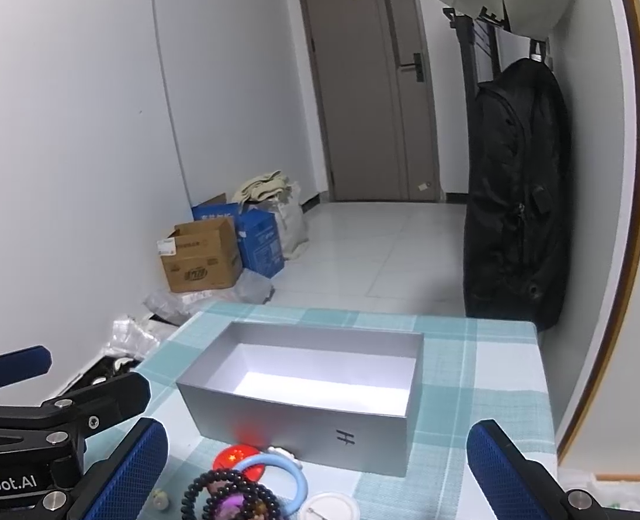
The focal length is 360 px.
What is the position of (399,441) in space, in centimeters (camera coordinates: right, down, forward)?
(5.1, 11.2, 20.2)

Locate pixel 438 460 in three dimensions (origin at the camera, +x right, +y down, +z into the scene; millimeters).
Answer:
(88, 143, 223)

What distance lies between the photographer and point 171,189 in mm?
1386

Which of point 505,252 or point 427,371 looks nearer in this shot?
point 427,371

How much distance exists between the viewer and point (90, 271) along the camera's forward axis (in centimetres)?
103.4

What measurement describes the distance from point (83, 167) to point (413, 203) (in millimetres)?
2115

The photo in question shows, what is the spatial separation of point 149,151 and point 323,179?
5.405 ft

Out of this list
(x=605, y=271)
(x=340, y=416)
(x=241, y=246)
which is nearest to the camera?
(x=340, y=416)

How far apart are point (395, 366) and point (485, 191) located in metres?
0.308

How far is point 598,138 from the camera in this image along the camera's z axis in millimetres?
311

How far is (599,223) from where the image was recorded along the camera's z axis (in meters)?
0.329

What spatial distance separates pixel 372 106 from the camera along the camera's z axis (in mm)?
2399

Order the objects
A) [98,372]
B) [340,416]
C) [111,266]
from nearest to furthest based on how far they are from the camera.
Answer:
[340,416] → [98,372] → [111,266]

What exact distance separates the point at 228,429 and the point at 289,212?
5.007 feet

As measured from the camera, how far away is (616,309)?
304 millimetres

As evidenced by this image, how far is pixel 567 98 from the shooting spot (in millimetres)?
399

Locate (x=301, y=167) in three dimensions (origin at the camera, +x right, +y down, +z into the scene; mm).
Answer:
(-128, -663, 2532)

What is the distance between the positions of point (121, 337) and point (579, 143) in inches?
51.16

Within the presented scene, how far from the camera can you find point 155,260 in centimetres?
130.6

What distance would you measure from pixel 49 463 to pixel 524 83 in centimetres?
58.9

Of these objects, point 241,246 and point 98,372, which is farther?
point 241,246

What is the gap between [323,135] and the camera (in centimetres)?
261.4

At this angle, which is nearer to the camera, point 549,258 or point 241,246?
point 549,258
